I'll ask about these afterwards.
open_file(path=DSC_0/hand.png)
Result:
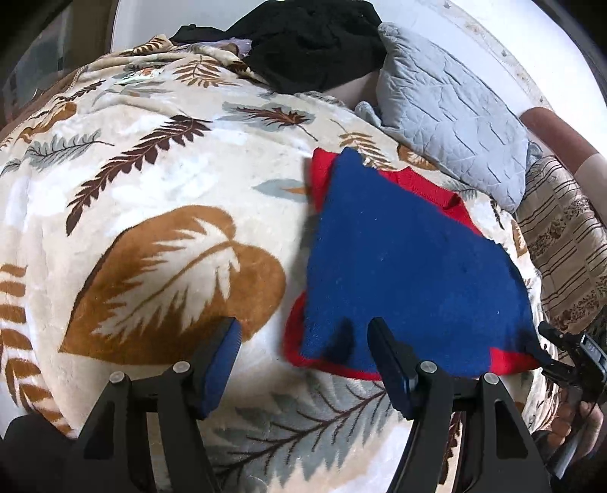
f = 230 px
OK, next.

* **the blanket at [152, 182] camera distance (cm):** 16.4
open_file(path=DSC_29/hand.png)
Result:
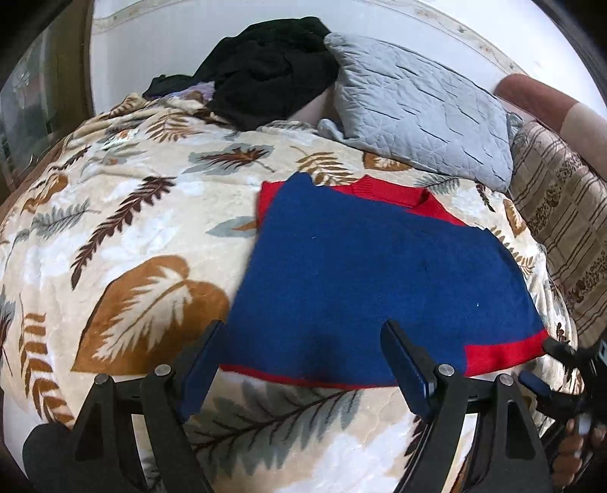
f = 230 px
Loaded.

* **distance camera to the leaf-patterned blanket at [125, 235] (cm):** 21.1
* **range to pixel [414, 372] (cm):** 7.3
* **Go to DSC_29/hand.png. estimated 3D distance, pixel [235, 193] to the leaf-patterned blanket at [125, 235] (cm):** 14.9
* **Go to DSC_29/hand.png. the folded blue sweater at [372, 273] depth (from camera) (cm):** 20.9
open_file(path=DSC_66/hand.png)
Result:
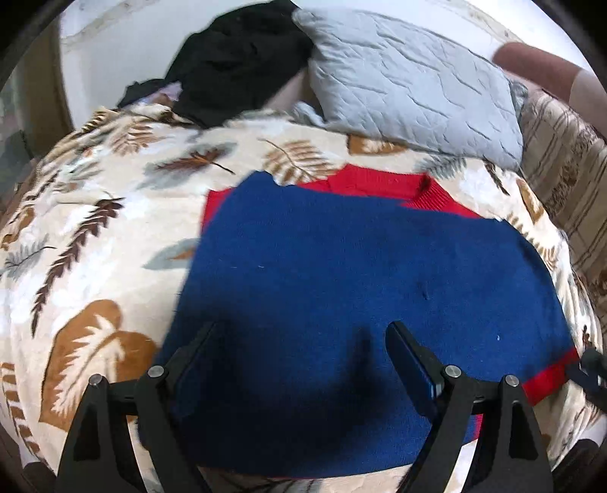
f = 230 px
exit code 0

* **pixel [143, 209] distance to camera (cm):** 21.8
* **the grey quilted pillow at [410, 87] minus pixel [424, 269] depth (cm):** 14.0
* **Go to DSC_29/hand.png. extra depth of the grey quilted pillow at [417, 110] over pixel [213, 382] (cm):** 24.9
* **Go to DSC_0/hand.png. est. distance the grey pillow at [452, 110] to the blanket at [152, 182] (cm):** 57.9
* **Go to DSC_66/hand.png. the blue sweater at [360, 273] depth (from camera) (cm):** 16.2
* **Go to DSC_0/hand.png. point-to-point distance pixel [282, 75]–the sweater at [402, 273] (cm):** 47.6
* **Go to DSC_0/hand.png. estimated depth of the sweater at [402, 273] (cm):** 17.8
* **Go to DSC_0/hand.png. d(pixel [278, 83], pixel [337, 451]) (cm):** 55.1
